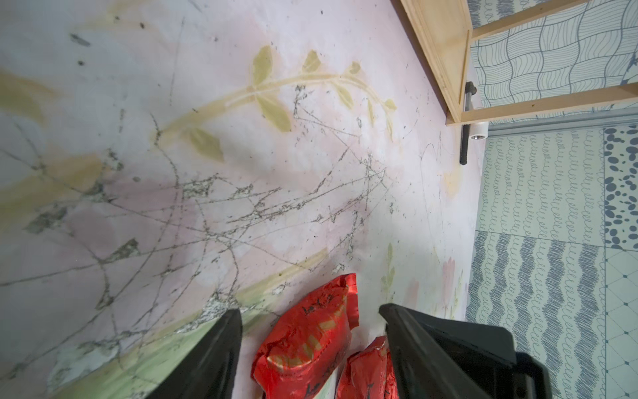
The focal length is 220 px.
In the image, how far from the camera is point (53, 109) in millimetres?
79

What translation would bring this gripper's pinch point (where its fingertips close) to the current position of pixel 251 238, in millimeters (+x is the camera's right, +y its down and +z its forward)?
(-39, -25, 42)

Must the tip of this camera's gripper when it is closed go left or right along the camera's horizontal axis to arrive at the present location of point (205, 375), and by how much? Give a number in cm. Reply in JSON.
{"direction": "left", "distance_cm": 3.2}

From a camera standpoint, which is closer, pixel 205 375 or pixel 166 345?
pixel 205 375

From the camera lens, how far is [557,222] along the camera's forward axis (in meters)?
0.630

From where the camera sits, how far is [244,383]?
0.456 ft

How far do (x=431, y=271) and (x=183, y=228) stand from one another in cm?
40.6

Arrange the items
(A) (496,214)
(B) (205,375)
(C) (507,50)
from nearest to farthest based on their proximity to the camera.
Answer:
(B) (205,375) < (C) (507,50) < (A) (496,214)

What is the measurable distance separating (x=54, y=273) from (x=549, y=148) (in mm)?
1041

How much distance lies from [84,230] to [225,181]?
0.058m

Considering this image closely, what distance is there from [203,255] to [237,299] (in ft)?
0.113

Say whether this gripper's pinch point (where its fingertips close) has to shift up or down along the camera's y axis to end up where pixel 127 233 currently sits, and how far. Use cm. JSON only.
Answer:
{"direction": "up", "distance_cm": 3.5}

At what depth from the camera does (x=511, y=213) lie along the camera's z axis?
70.2cm

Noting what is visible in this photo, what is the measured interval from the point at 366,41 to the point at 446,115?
275mm

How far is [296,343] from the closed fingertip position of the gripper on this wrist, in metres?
0.054

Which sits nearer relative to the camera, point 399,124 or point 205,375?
point 205,375

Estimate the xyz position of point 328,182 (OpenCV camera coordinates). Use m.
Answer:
(0.012, -0.010, 0.186)

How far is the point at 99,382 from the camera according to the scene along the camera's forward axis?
3.59 inches

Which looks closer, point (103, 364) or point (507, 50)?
point (103, 364)

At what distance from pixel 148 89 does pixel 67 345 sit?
100mm

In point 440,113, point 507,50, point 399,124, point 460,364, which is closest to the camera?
point 460,364

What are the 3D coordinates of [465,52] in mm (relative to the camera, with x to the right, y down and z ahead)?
(271, -238, 401)

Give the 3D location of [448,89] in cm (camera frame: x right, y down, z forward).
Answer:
(19.9, -14.6, 33.2)

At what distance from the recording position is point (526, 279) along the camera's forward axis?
0.633 metres

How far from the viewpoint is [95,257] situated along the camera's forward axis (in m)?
0.088

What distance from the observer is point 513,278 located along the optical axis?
0.652m

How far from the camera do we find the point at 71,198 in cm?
8.3
